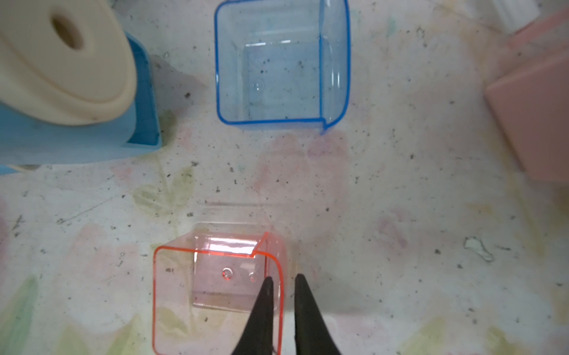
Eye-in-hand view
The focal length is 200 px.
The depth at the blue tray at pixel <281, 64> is 4.4 inches.
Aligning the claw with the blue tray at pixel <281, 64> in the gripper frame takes 0.0 inches left and 3.5 inches up.
